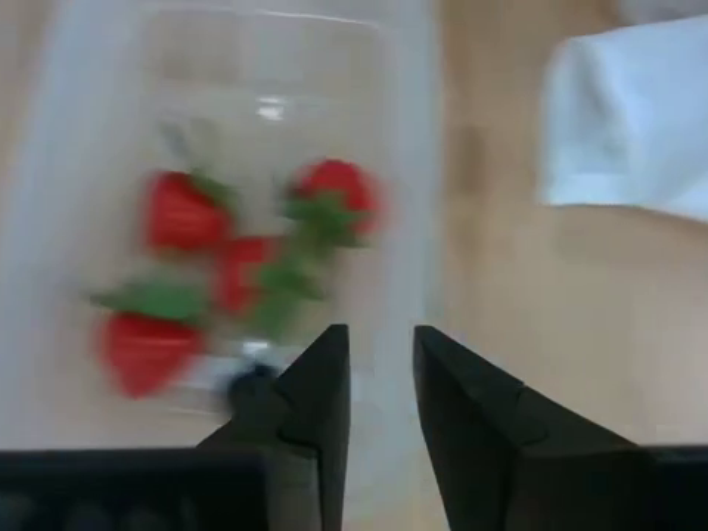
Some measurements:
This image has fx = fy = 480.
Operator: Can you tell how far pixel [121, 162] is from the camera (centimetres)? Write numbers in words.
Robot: nineteen centimetres
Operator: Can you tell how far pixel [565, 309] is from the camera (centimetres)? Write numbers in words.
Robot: nineteen centimetres
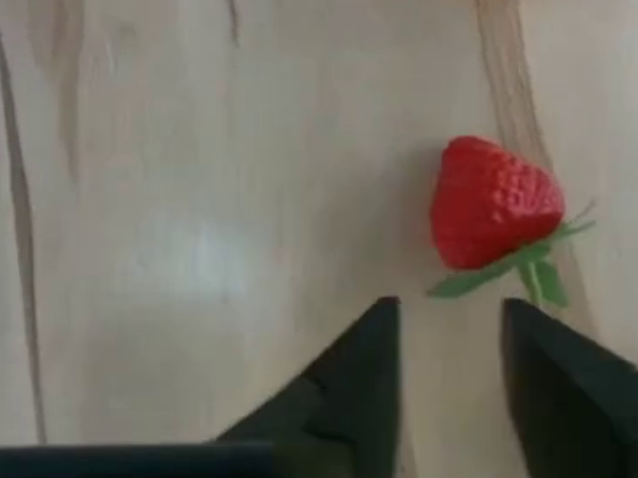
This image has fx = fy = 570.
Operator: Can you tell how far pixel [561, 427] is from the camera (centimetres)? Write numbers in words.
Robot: seven centimetres
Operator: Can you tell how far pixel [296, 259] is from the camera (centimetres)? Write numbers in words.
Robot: fifteen centimetres
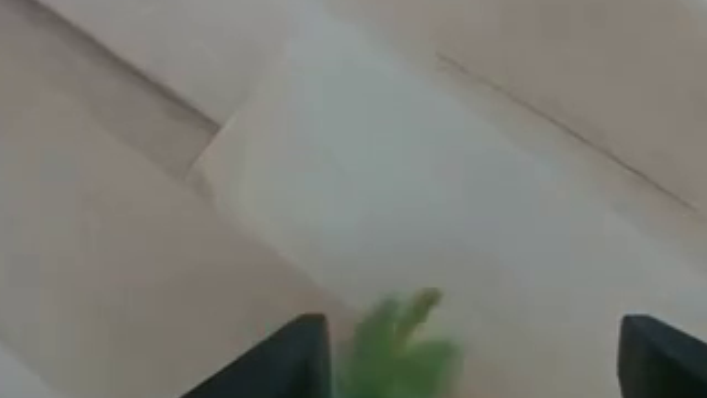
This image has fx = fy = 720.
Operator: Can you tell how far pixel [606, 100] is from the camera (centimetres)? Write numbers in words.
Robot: thirteen centimetres
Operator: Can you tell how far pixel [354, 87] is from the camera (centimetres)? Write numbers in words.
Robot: fourteen centimetres
